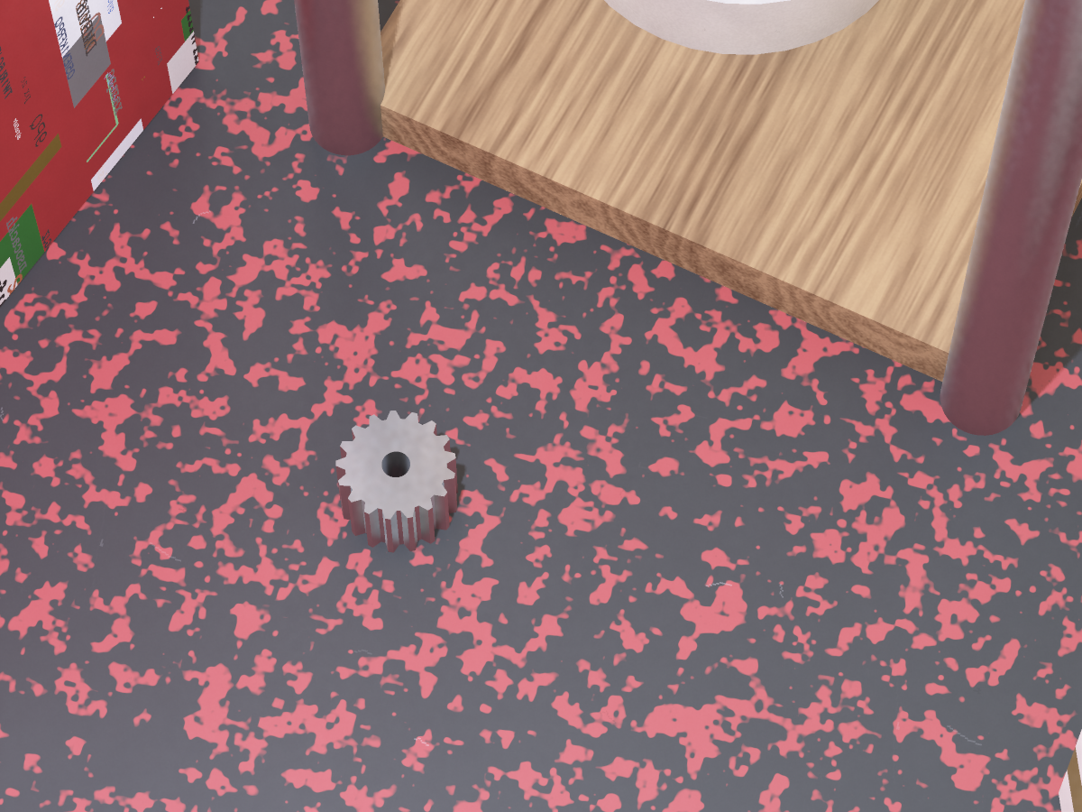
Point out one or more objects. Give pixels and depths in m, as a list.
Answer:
- gear (397, 481): 0.863 m

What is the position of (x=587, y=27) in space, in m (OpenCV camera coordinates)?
(0.012, -0.098, 0.924)

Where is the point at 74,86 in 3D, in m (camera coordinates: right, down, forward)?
(-0.115, -0.079, 0.877)

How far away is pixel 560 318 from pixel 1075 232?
0.134 m

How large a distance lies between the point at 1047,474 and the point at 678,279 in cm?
10.6

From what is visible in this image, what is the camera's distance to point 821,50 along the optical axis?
0.921m

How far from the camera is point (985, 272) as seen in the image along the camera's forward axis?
82.0 cm

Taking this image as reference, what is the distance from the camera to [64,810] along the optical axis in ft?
2.779

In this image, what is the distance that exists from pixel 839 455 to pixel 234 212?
0.551ft

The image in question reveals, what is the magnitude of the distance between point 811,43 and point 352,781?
22.8 centimetres

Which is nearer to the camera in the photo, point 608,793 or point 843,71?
point 608,793

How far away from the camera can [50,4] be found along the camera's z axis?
2.759ft

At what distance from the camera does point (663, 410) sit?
35.17 inches

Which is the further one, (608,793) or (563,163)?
(563,163)

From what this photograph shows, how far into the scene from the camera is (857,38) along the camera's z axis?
923 millimetres

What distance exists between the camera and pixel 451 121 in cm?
91.2

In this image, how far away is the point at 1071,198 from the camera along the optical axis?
789 millimetres

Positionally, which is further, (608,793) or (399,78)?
(399,78)
